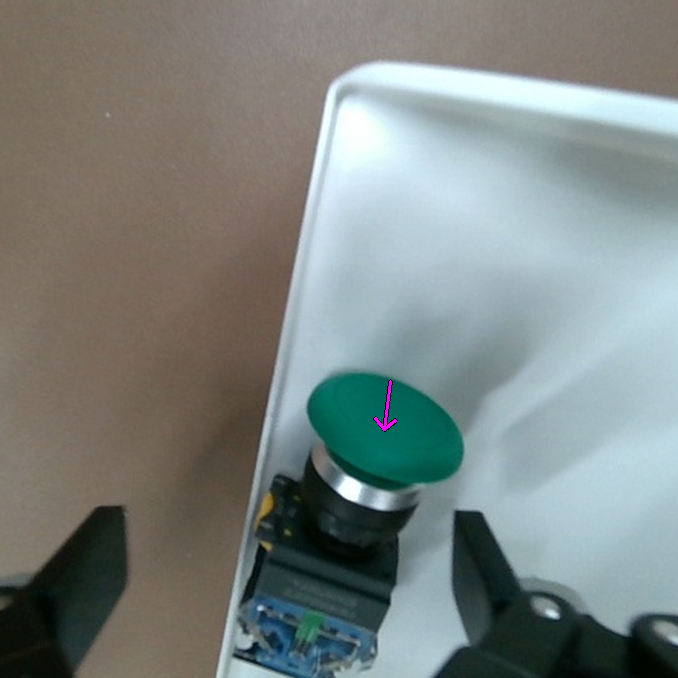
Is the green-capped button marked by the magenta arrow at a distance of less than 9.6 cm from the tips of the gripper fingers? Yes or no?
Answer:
yes
